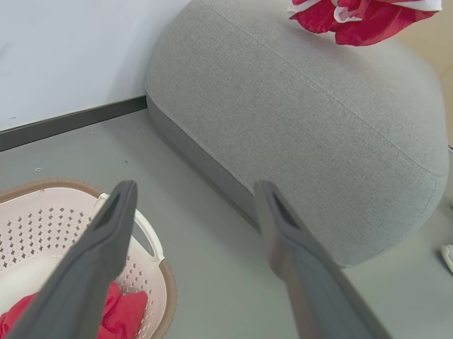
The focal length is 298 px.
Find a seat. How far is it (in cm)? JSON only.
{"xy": [299, 101], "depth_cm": 46.4}
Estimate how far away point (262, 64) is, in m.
0.48
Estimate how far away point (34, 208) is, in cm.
36.4
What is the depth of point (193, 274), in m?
0.52
